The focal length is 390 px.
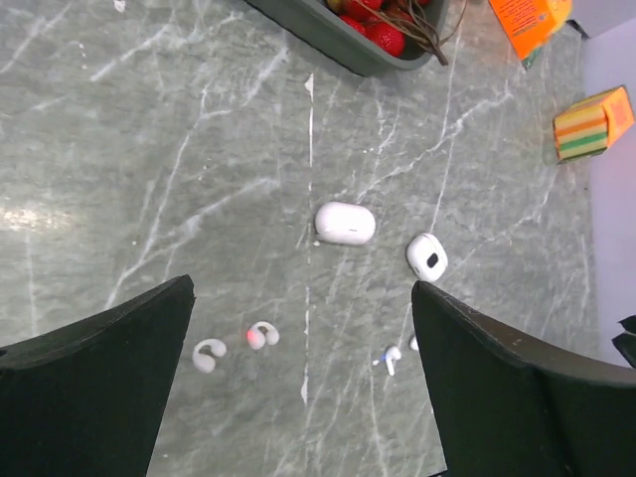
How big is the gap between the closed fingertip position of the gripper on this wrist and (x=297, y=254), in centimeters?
22.3

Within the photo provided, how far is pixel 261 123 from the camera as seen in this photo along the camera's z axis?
1.192 ft

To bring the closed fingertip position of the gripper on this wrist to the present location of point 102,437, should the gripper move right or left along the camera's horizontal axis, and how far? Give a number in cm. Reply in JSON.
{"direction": "left", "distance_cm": 4.4}

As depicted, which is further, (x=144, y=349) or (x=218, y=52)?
(x=218, y=52)

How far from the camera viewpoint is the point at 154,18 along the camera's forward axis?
1.046 feet

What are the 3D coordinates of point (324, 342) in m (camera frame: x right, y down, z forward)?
(0.008, 0.099, 0.380)

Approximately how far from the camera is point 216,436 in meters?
0.318

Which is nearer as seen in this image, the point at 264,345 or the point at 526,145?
the point at 264,345

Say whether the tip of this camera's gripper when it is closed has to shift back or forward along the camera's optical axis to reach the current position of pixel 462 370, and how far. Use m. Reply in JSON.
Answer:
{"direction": "back", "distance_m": 0.053}

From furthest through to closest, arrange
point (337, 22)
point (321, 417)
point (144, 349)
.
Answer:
1. point (321, 417)
2. point (337, 22)
3. point (144, 349)

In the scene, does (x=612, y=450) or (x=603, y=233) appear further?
(x=603, y=233)

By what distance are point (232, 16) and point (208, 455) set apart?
1.260 ft

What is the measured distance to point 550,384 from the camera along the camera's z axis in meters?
0.061

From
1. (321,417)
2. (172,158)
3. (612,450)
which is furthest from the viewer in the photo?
(321,417)

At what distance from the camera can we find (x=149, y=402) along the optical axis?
11.4 centimetres

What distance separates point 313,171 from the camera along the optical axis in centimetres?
39.0

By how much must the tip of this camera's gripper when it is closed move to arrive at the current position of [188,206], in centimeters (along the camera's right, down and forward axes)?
(-10.0, -4.6, 17.2)

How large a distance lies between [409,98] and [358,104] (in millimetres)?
84

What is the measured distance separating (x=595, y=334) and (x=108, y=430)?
80.0 centimetres

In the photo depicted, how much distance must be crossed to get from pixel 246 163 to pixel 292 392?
0.700 ft

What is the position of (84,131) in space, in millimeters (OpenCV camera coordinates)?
(-172, -81, 286)

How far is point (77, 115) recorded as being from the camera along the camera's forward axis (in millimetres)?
283

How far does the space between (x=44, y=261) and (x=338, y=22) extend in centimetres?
30.4

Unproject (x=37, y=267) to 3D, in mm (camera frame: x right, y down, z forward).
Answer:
(-191, 18, 264)

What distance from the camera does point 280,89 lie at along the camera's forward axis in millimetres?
377

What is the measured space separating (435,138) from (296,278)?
266 millimetres

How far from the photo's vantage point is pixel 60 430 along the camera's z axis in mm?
75
